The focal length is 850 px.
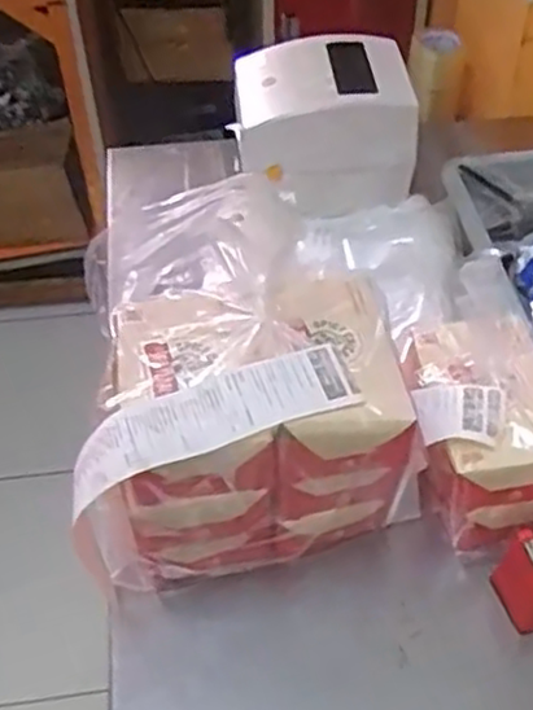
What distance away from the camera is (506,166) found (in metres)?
1.05

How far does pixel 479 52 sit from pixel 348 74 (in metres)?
0.45

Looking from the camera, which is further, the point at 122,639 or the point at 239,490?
the point at 122,639

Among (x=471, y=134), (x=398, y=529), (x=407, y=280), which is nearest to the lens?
(x=398, y=529)

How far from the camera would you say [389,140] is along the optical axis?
3.401 feet

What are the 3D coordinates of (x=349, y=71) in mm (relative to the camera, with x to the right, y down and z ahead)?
(100, -337, 1016)

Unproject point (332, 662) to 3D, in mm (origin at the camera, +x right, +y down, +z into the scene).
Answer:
(60, 276, 756)

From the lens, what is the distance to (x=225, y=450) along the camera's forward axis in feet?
2.08

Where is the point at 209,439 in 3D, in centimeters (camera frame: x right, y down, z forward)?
(-4.1, 6.3, 63.2)

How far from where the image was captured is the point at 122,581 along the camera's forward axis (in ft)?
2.51

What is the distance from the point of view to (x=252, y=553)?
0.74m

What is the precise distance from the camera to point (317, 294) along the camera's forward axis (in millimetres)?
752

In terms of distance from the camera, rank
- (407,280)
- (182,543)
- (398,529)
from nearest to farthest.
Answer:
(182,543) → (398,529) → (407,280)

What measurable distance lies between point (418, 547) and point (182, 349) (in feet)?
0.96

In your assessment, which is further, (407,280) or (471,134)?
(471,134)

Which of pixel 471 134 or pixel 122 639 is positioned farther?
pixel 471 134

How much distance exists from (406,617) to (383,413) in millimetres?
226

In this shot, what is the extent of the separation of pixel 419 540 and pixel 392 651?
0.10 m

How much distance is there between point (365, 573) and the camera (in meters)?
0.78

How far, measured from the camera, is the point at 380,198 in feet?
3.55

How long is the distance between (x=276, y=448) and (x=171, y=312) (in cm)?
16.2

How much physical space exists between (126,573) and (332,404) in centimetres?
26.3

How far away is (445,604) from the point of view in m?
0.76
